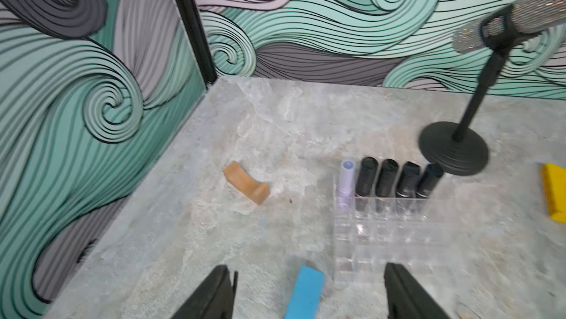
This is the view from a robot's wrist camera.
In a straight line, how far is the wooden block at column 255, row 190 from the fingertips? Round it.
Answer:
Roughly 25 cm
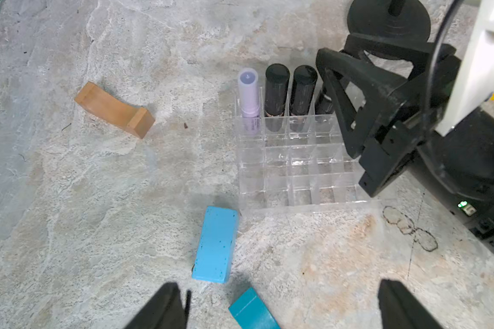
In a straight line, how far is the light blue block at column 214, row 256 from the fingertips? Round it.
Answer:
Roughly 17 cm
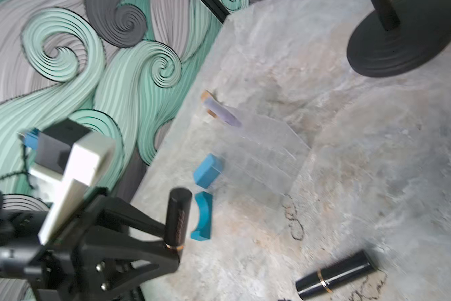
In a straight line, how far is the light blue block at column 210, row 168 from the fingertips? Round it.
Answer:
Roughly 30 cm
